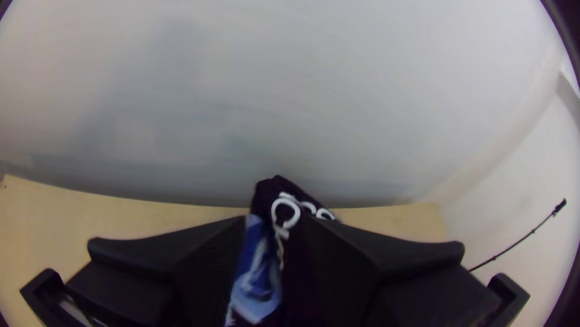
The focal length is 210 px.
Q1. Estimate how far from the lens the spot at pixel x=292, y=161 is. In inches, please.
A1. About 17.2 inches.

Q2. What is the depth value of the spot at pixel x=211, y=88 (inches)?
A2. It's roughly 10.8 inches from the lens.

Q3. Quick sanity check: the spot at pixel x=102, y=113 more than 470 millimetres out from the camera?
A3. no

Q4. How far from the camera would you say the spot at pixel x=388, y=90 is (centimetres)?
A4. The camera is 31.2 centimetres from the spot at pixel x=388, y=90.

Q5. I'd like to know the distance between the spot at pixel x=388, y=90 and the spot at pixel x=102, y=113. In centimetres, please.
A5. Just about 49.9 centimetres.

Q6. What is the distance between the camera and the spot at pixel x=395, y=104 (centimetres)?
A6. Looks like 34.0 centimetres.

